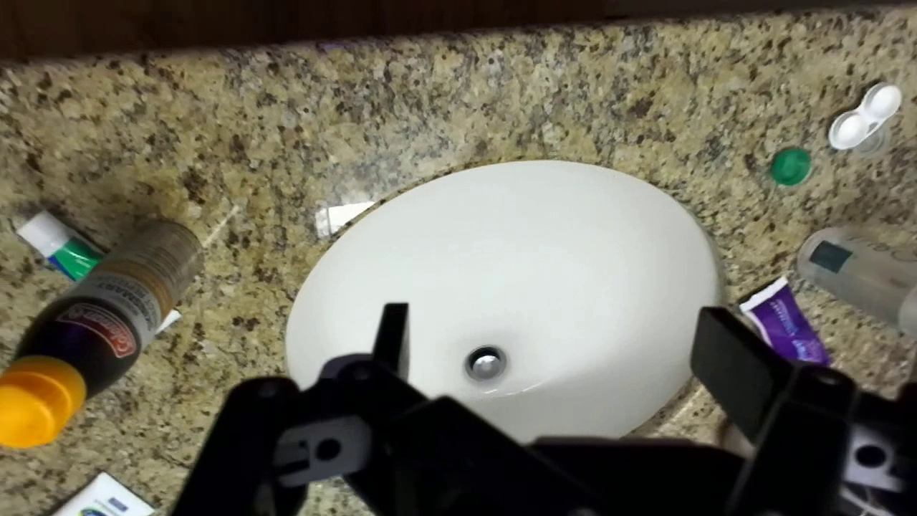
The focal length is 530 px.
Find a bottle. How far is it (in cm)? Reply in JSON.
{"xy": [90, 332], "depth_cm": 26.2}
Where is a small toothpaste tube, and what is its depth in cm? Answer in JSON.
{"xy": [49, 235], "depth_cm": 36.6}
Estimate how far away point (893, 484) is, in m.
0.113
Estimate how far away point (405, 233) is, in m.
0.439
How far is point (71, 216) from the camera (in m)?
0.386
